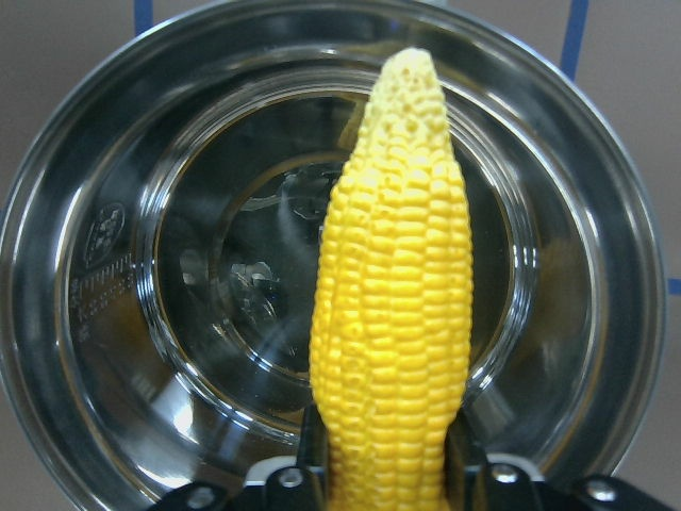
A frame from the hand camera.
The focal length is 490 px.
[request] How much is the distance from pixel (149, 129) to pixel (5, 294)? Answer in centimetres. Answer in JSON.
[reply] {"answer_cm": 7.6}
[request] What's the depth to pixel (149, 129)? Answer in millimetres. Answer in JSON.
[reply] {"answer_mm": 180}
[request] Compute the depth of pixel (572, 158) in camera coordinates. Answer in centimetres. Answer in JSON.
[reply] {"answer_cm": 16.7}
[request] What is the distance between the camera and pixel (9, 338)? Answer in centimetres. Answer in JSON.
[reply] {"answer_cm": 17.3}
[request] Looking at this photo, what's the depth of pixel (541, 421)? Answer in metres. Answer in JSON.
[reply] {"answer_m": 0.213}
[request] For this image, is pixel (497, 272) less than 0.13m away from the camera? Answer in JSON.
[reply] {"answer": false}
